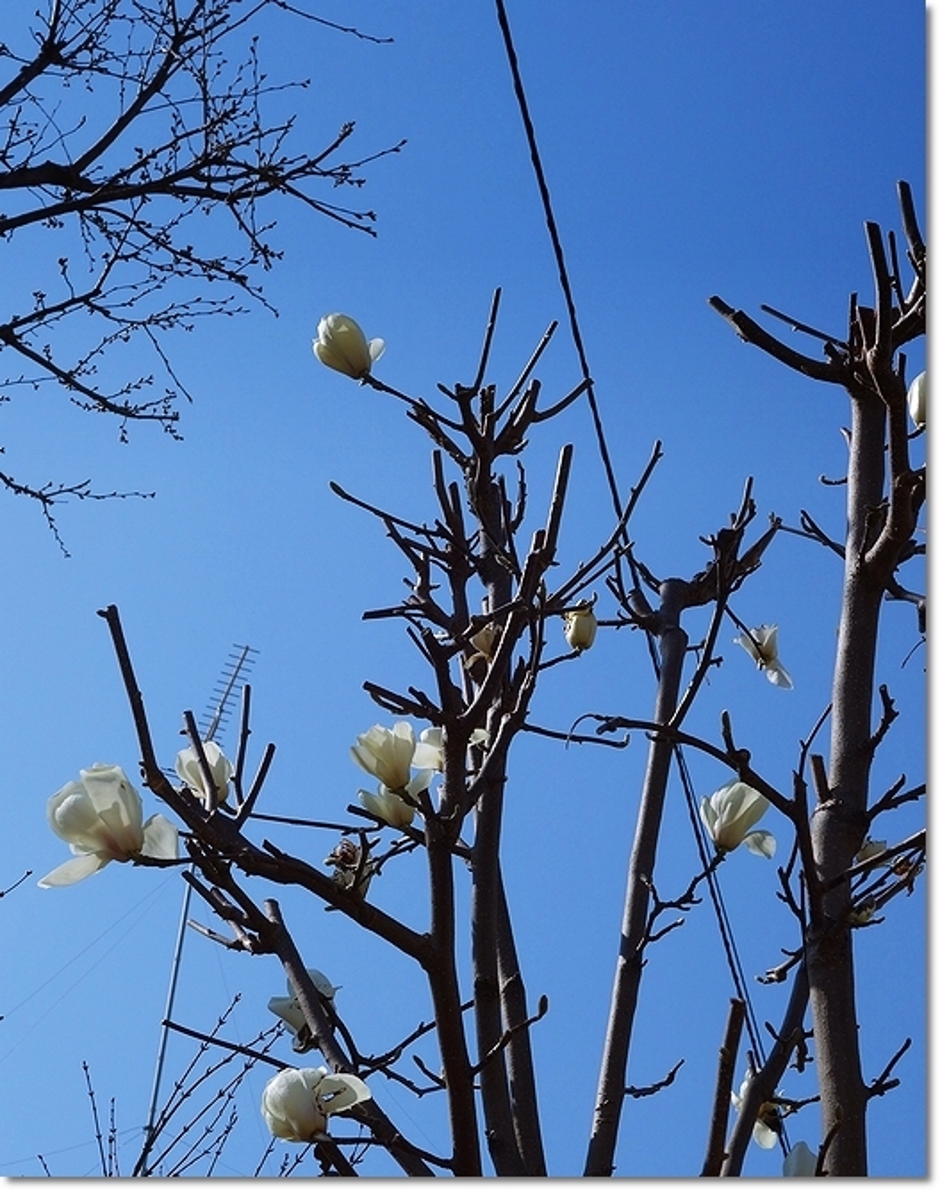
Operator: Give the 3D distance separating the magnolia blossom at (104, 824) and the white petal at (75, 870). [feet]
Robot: 0.2
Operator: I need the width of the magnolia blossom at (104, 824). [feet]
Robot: 0.4
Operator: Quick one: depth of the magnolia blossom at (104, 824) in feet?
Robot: 6.1
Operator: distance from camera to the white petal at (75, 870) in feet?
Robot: 6.2
